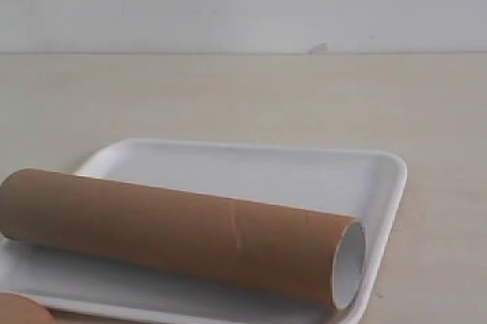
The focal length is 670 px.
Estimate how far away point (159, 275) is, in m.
0.434
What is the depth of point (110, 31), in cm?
77.9
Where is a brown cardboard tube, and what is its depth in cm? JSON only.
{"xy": [293, 252], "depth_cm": 35.7}
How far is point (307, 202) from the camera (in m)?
0.482
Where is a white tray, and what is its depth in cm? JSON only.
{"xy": [353, 182], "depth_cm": 49.5}
